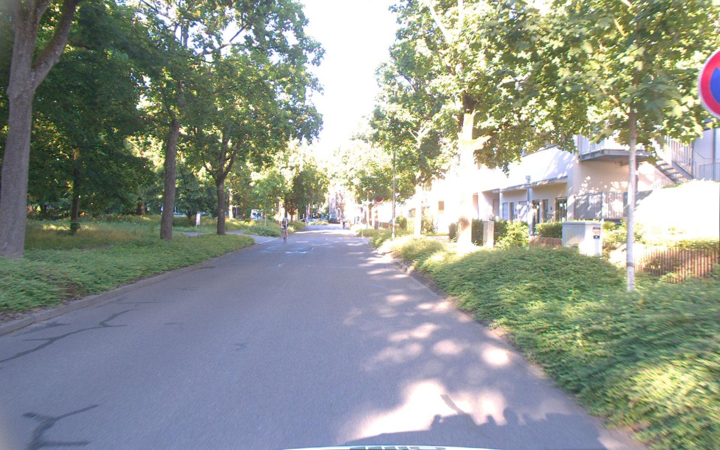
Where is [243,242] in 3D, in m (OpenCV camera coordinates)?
(-6.46, 1.06, 32.06)

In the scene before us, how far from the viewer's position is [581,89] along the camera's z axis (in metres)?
8.62

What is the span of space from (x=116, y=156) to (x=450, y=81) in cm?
1989

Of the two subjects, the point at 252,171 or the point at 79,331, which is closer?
the point at 79,331

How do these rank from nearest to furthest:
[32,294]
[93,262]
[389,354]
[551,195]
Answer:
[389,354]
[32,294]
[93,262]
[551,195]

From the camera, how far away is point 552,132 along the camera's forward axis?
69.2 feet

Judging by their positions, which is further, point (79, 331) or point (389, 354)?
point (79, 331)

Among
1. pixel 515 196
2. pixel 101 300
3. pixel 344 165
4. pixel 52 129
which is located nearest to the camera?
pixel 101 300

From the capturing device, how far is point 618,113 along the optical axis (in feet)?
28.2

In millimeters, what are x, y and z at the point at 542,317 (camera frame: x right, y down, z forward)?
(2168, 1128, 7458)

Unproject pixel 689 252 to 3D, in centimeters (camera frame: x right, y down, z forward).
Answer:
(713, 65, 1333)

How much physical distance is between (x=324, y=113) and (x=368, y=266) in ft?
49.2

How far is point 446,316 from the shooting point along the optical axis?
989cm

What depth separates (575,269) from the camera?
1007cm

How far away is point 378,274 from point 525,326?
894 centimetres

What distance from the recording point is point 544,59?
874 cm

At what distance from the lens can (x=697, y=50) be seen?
8.49 m

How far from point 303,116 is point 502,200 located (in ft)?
55.6

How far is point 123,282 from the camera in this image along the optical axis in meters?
13.5

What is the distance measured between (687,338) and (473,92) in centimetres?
1439

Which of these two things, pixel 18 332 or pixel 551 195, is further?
pixel 551 195

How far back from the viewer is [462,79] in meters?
17.6

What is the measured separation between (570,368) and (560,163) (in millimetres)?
26676
